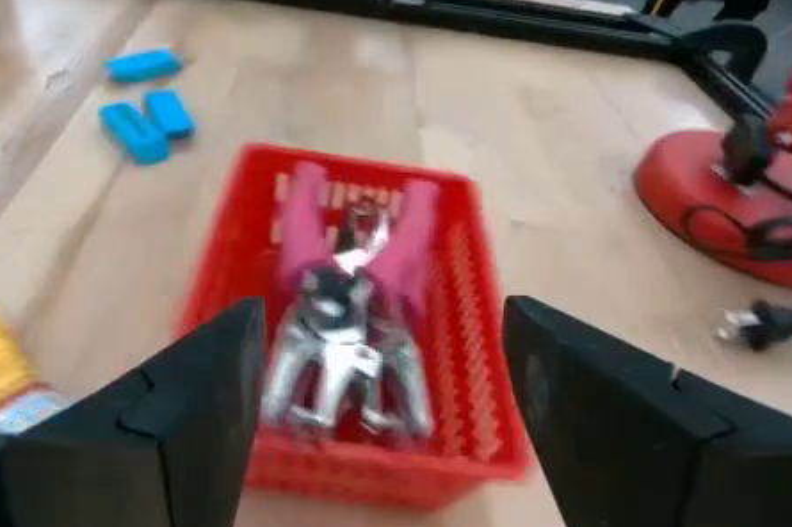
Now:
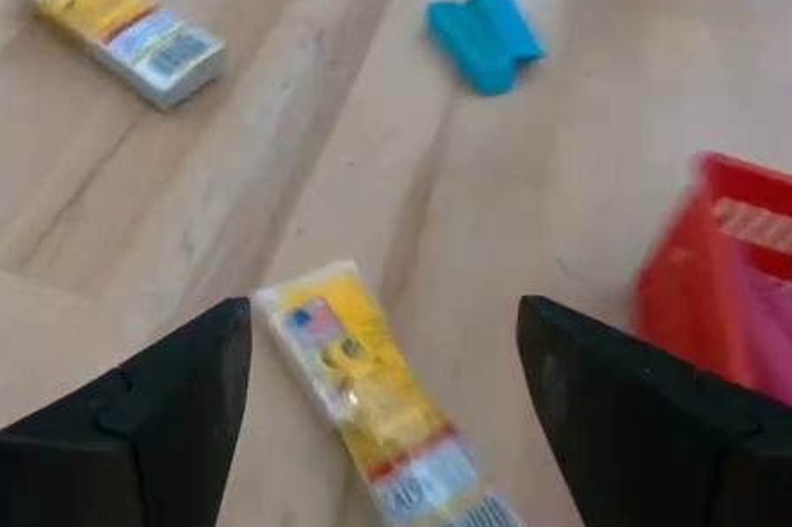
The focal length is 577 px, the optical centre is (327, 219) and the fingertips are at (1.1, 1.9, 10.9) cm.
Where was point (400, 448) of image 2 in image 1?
out of view
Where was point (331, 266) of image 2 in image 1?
out of view
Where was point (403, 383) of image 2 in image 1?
[2, 361]
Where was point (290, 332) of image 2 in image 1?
out of view
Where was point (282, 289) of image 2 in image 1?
out of view
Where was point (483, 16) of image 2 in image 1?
[150, 109]
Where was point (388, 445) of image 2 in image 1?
out of view
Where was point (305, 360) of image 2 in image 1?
out of view
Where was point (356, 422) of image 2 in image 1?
out of view
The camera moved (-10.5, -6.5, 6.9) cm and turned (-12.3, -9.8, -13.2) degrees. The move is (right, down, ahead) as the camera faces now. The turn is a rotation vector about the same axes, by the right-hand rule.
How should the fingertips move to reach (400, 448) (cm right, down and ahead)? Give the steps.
In image 1: out of view, so can't triangulate
Estimated depth ≈ 14.9 cm
Right of the camera = (x - centre x) × depth / focal length = (400 - 327) × 14.9 / 577 = 1.9 cm
Down from the camera = (y - centre y) × depth / focal length = (448 - 219) × 14.9 / 577 = 5.9 cm
From the fingertips = (right, down, depth) - fingertips = (1.9, 5.9, 14.9) - (1.1, 1.9, 10.9) = (0.8, 4.0, 4.0) cm
Would the fingertips close on that exact spot? no
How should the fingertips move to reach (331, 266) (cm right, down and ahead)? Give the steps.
In image 1: out of view, so can't triangulate
Estimated depth ≈ 18.6 cm
Right of the camera = (x - centre x) × depth / focal length = (331 - 327) × 18.6 / 577 = 0.1 cm
Down from the camera = (y - centre y) × depth / focal length = (266 - 219) × 18.6 / 577 = 1.5 cm
From the fingertips = (right, down, depth) - fingertips = (0.1, 1.5, 18.6) - (1.1, 1.9, 10.9) = (-1.0, -0.4, 7.7) cm
Would the fingertips close on that exact spot? no
